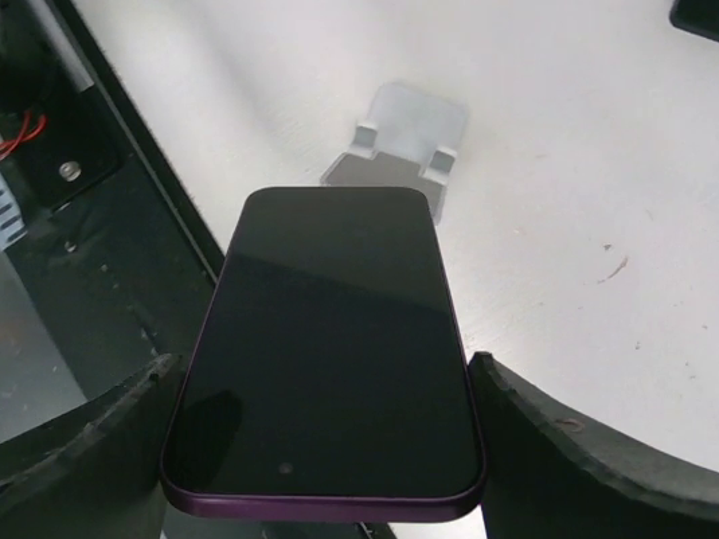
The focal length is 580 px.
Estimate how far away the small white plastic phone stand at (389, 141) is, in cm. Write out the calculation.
Physical span ≈ 7.2 cm
Endpoints: (354, 130), (453, 162)
Span in pixels = √((453 − 354)² + (162 − 130)²) = 104 px
Depth = focal length × physical span / span in pixels = 580 × 7.2 / 104 = 40.2 cm
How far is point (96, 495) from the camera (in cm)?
9.2
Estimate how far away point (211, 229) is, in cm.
42.7
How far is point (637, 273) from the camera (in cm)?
40.1
